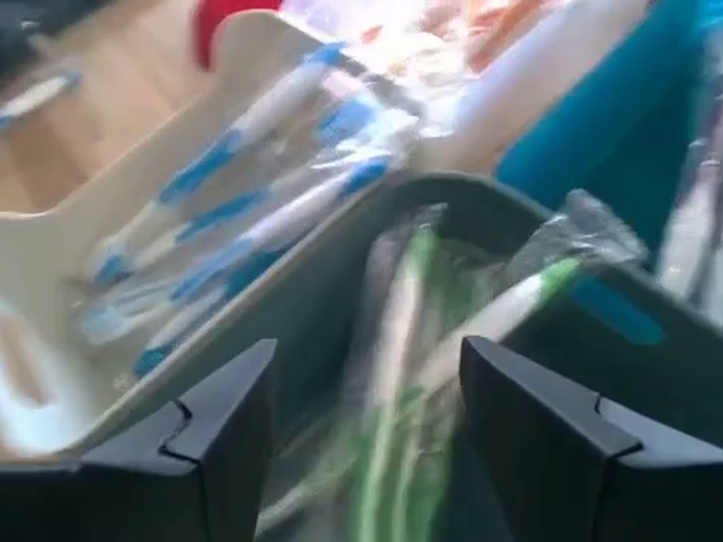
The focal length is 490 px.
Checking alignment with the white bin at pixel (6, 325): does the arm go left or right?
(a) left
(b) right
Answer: a
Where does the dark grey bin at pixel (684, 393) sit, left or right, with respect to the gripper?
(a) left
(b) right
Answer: b
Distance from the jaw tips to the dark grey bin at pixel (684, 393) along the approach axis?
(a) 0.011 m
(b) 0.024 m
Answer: b
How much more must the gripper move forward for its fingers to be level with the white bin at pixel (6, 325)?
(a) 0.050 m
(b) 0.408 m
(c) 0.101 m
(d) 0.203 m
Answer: c
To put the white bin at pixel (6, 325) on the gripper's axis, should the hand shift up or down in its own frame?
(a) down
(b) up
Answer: a
